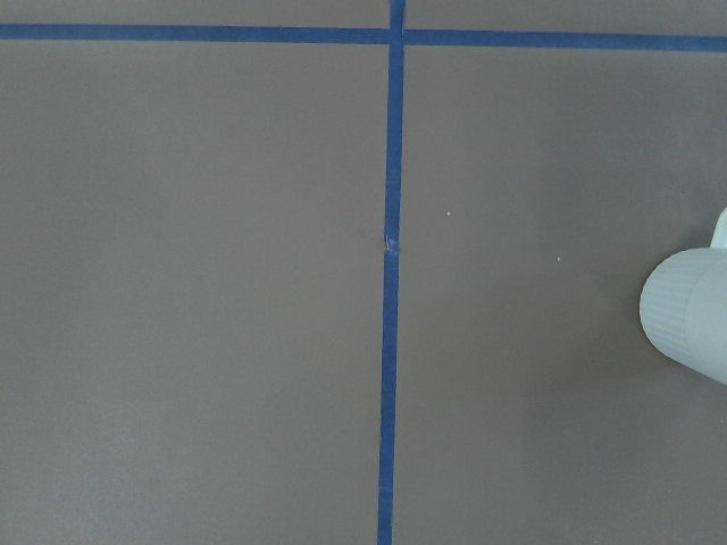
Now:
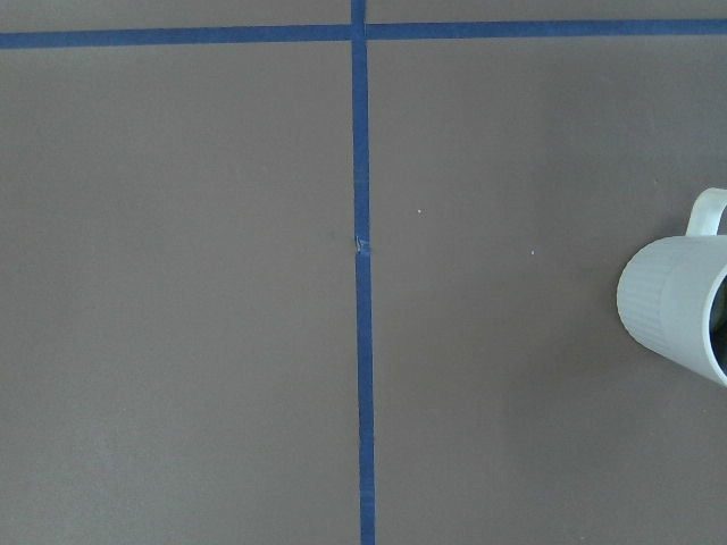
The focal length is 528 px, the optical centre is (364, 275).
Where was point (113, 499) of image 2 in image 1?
[135, 485]
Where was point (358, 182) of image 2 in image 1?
[390, 182]
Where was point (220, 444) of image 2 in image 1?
[243, 435]
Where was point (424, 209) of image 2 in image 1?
[453, 212]
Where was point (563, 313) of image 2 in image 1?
[586, 320]
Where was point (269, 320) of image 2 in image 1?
[297, 315]
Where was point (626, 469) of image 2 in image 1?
[642, 476]
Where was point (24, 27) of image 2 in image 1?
[70, 19]
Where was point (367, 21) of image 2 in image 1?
[405, 26]
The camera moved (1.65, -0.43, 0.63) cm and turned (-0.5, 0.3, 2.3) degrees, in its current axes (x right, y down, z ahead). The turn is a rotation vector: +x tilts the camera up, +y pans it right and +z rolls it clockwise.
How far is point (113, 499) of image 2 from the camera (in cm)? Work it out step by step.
Same point in image 1: (135, 485)
Lens distortion: small
Corrected for the turn = (135, 485) rotated by (0.5, -0.3, -2.3) degrees = (141, 489)
Parallax in x = 141 − 113 = 28 px
Pixels from centre = 141 − 364 = -223 px
Depth = (focal length × move right − pixels from centre × move ahead) ÷ parallax = (528 × 1.65 − (-223) × 0.63) ÷ 28 = (871.2 − (-140.49)) ÷ 28 = 1011.69 ÷ 28 = 36.1 cm
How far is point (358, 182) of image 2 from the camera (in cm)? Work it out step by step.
Same point in image 1: (390, 182)
Lens distortion: small
Corrected for the turn = (390, 182) rotated by (0.5, -0.3, -2.3) degrees = (383, 176)
Parallax in x = 383 − 358 = 25 px
Pixels from centre = 383 − 364 = 19 px
Depth = (focal length × move right − pixels from centre × move ahead) ÷ parallax = (528 × 1.65 − 19 × 0.63) ÷ 25 = (871.2 − 11.97) ÷ 25 = 859.23 ÷ 25 = 34.4 cm
